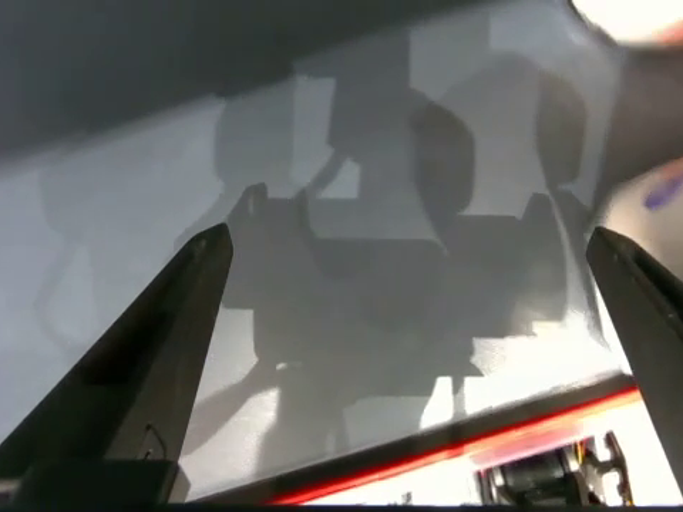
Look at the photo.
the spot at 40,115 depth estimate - 18.4 cm.
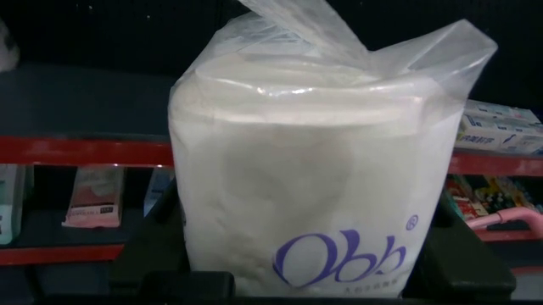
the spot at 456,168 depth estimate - 51.0 cm.
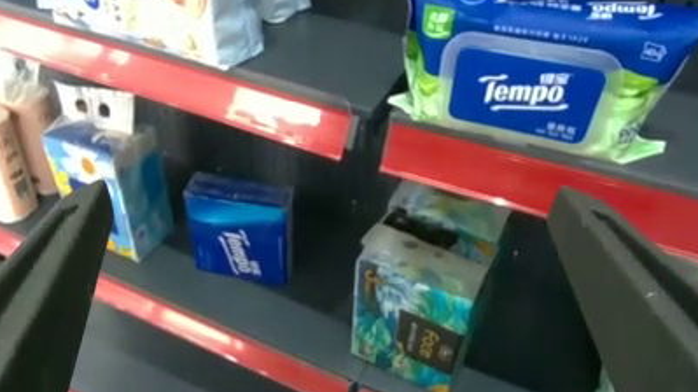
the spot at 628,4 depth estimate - 40.1 cm.
